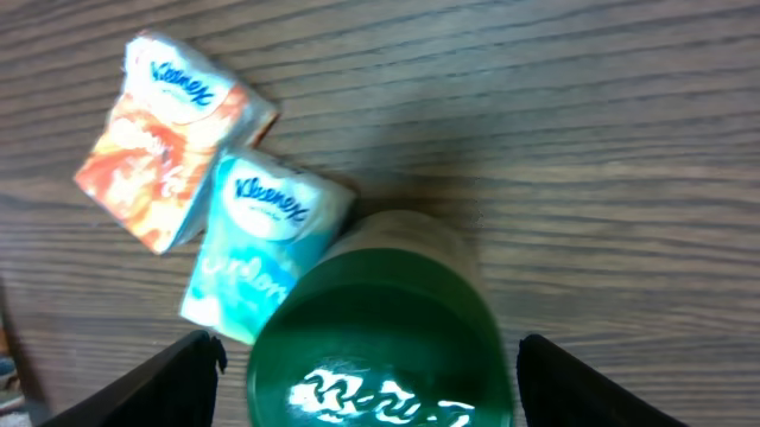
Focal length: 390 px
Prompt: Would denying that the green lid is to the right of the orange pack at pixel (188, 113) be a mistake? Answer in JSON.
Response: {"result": "yes"}

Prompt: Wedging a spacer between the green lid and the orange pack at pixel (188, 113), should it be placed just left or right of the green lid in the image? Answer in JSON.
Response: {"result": "left"}

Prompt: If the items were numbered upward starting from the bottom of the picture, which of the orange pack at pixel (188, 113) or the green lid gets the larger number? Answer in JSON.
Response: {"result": "the orange pack"}

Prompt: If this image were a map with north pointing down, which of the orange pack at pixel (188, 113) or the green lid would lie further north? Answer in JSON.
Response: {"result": "the green lid"}

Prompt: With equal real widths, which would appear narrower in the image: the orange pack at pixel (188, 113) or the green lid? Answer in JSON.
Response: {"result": "the orange pack"}

